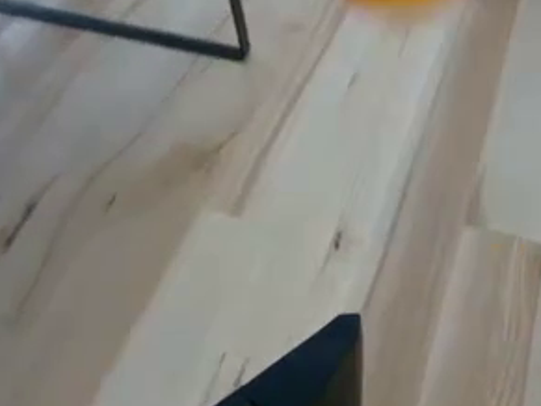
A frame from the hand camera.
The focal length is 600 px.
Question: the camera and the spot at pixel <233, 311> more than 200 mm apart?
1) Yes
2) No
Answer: 1

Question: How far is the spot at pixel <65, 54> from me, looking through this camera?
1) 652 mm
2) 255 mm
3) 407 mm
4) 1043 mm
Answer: 3

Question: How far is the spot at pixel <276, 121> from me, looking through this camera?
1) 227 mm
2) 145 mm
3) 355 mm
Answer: 3

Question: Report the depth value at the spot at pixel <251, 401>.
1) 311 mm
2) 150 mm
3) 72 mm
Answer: 3

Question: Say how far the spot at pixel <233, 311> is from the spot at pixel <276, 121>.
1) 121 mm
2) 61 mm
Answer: 1

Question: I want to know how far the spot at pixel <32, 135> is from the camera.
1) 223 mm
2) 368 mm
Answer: 2

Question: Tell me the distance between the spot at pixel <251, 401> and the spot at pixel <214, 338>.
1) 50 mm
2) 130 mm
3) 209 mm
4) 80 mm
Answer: 3

